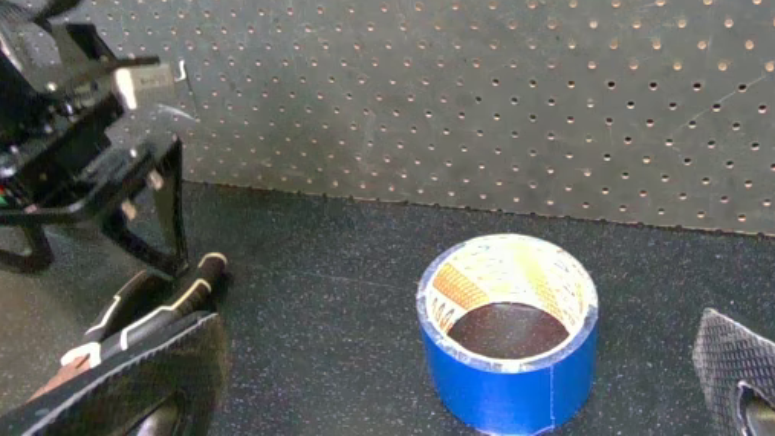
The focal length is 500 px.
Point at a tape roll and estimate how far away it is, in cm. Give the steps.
Location: (514, 396)
Edge pixels: (422, 334), (596, 334)
Size in the image = 596 - 422 = 174 px
Actual size ≈ 8.2 cm
Depth = focal length · actual size / size in the image = 500 · 8.2 / 174 = 23.6 cm
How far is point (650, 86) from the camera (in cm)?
32.7
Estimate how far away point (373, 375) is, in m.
0.275
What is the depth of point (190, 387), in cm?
8.4
